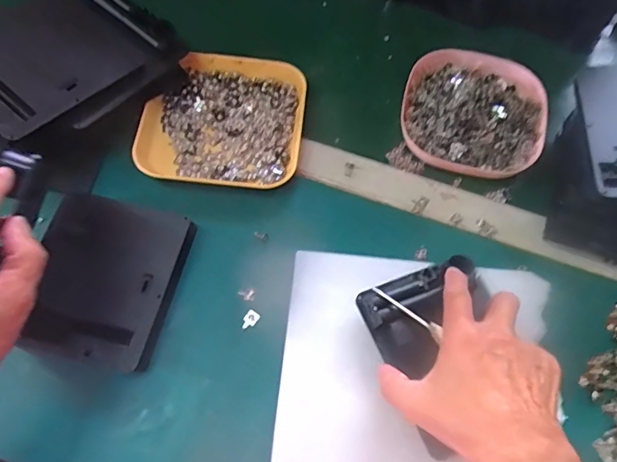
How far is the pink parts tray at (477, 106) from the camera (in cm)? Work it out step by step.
Edges: (400, 114), (548, 114)
True size ≈ 14.4 cm
Size in the image = 548 - 400 = 148 px
Focal length ≈ 490 px
Depth = focal length · true size / size in the image = 490 · 14.4 / 148 = 47.7 cm
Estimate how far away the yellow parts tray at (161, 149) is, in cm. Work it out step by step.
Edges: (138, 121), (304, 121)
True size ≈ 15.7 cm
Size in the image = 304 - 138 = 166 px
Depth = focal length · true size / size in the image = 490 · 15.7 / 166 = 46.3 cm
